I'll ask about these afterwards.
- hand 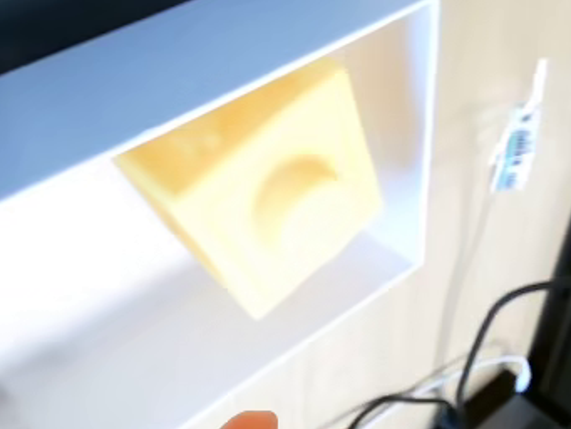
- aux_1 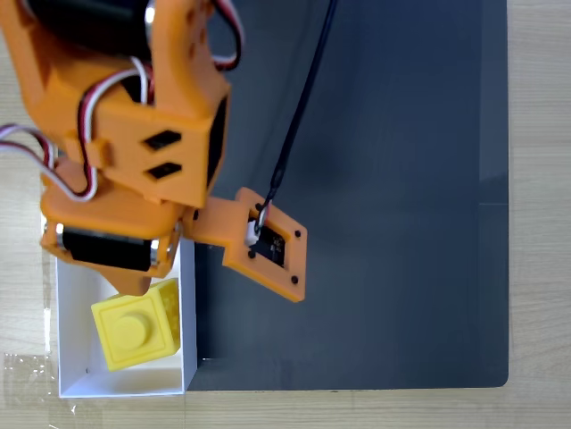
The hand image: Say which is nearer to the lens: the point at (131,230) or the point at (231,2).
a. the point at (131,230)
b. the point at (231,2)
b.
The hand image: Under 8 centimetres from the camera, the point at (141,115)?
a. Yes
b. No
b.
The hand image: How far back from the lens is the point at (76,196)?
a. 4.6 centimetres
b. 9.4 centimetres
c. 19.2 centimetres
c.
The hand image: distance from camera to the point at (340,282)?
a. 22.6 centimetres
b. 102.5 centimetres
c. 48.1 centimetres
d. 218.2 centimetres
a.
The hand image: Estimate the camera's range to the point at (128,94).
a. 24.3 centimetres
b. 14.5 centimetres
b.
